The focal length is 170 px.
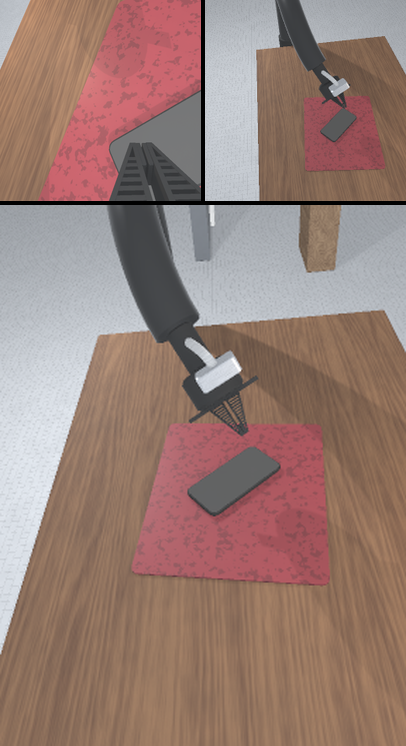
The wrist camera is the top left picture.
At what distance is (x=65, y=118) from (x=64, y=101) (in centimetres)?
2.7

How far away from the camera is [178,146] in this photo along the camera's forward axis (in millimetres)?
155

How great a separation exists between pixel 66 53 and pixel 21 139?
154mm

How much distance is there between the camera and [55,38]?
311 millimetres

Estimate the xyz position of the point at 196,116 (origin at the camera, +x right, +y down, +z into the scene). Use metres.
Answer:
(0.091, 0.016, 0.156)

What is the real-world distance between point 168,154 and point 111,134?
6.7 cm

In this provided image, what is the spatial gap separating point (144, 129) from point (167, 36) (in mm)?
121

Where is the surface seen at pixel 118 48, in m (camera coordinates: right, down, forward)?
(0.025, -0.072, 0.235)

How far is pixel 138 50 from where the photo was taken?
21.9 centimetres

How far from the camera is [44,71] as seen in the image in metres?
0.294

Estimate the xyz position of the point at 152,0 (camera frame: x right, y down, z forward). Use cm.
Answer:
(7.3, -14.2, 23.6)

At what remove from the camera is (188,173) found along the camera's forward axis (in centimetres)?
14.5

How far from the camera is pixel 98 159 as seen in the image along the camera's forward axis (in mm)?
196

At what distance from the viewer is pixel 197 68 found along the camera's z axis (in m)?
0.178

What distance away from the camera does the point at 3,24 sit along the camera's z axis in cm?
199.5

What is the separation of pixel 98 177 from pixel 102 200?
0.076 feet

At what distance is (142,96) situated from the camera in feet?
0.645

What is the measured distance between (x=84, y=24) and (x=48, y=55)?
0.270 ft
